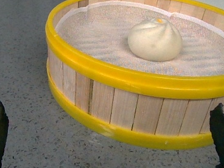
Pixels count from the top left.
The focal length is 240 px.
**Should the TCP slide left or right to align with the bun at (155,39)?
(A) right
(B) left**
(A)

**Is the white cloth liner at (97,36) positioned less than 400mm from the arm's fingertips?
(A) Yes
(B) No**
(A)

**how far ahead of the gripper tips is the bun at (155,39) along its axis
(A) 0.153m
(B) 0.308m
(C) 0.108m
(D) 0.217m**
(A)

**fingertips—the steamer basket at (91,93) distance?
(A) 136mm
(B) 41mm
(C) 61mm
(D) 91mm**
(D)

